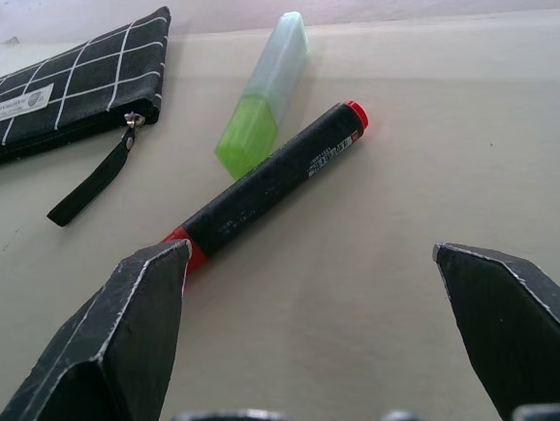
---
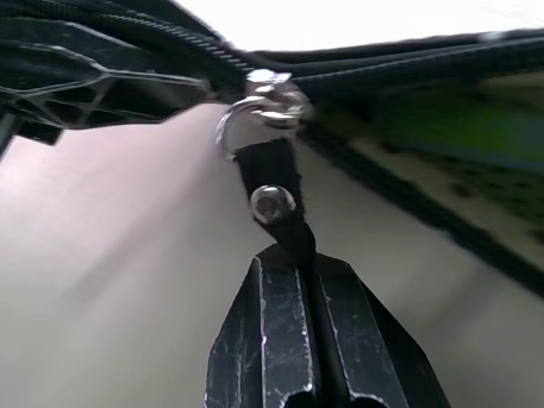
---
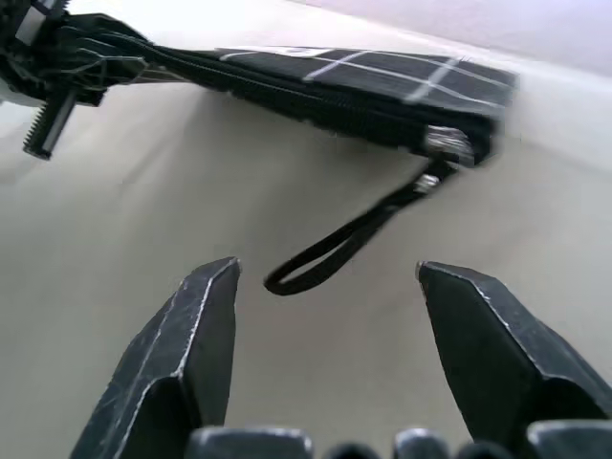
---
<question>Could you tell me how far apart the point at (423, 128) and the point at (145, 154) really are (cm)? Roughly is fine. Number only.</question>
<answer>21</answer>
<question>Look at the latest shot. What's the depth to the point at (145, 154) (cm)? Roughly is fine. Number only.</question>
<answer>27</answer>
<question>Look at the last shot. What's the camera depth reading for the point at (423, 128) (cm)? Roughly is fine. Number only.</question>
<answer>12</answer>
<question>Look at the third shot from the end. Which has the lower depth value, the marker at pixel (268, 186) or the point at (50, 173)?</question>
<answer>marker at pixel (268, 186)</answer>
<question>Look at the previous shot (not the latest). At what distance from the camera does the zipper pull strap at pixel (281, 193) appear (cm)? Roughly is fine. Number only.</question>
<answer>8</answer>
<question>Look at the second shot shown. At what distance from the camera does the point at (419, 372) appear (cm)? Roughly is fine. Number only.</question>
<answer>6</answer>
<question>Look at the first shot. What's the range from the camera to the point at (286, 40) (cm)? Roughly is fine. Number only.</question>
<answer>20</answer>
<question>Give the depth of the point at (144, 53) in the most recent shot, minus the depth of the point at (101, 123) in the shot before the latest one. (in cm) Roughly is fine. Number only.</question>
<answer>7</answer>
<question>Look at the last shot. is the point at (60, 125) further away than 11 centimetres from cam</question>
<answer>yes</answer>
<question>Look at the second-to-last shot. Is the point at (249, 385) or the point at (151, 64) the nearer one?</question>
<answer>point at (249, 385)</answer>
